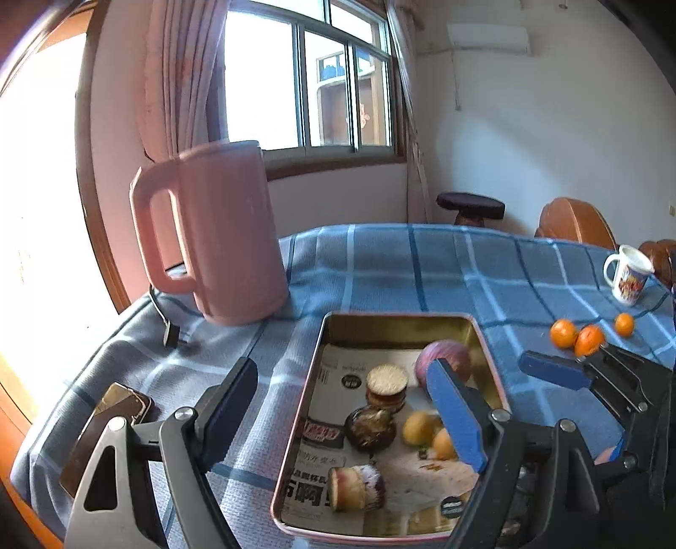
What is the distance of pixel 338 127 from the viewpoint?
156.9cm

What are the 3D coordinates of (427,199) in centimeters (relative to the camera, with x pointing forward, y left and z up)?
(233.0, -85.2, 89.1)

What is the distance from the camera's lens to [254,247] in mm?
307

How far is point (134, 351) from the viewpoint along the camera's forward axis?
24.5cm

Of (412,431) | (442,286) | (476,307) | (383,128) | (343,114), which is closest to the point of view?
(412,431)

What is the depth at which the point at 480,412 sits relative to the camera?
7.6 cm

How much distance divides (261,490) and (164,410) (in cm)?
13.5

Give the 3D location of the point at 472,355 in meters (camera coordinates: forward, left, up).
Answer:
(0.217, -0.125, -0.061)

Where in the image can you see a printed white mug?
(630, 275)

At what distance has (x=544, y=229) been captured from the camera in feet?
5.110

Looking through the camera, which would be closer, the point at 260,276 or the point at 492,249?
the point at 260,276

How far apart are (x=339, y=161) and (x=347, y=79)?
724 millimetres

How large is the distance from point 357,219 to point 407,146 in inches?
41.37

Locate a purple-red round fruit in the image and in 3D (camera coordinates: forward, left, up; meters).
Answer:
(448, 350), at (0.196, -0.088, -0.048)

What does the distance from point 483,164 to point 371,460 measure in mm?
2677

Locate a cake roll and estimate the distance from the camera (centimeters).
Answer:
(355,488), 11.9 centimeters

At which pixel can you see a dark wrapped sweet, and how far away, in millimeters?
[370, 427], 168 millimeters

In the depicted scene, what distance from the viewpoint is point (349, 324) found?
25.9 centimetres

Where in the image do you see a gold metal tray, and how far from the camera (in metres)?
(397, 318), 0.250 metres

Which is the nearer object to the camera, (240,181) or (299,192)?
(240,181)

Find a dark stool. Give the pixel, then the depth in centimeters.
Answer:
[471, 205], 183.1 centimeters

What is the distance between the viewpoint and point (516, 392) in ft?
0.644

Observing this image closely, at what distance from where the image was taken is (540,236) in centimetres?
167.7
